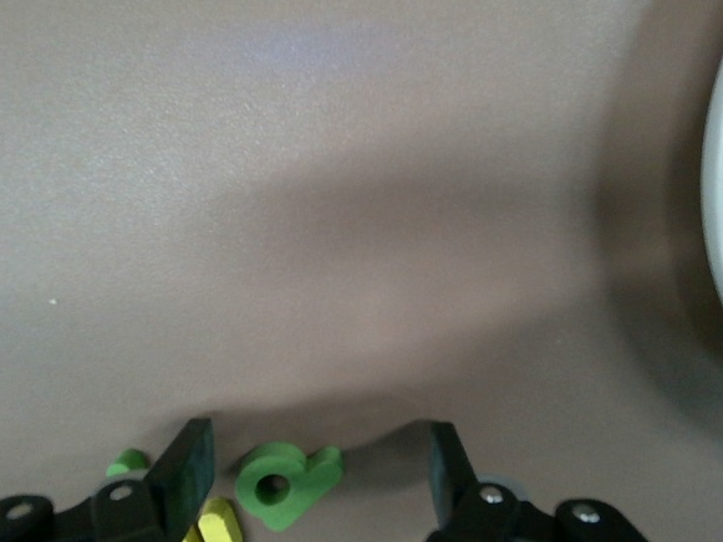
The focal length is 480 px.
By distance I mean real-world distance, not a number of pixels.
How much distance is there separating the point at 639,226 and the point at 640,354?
40mm

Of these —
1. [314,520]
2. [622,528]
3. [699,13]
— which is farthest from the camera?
[314,520]

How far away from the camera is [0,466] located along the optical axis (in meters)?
0.16

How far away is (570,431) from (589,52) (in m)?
0.11

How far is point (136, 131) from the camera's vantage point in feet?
0.44

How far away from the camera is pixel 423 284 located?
145mm

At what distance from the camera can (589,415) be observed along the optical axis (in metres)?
0.15

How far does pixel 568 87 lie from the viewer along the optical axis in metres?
0.13

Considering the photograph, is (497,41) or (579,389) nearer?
(497,41)

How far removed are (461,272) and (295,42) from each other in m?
0.08

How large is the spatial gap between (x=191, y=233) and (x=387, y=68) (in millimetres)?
73

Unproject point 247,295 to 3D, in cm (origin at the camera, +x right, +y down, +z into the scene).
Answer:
(-3.5, 0.7, 14.5)

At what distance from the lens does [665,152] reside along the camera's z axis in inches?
5.35

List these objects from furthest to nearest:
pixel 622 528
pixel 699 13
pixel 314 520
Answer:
1. pixel 314 520
2. pixel 699 13
3. pixel 622 528

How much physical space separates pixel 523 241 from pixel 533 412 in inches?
2.17

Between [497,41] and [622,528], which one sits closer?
[622,528]

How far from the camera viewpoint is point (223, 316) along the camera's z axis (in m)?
0.15

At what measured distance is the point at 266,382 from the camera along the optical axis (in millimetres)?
151

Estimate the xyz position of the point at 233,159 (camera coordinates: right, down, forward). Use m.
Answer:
(-0.037, -0.032, 0.137)

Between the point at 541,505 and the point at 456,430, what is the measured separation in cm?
4.1

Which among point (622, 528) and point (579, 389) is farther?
point (579, 389)

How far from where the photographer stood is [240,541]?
0.528 feet

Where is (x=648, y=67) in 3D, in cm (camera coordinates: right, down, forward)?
(7.9, -5.6, 13.2)
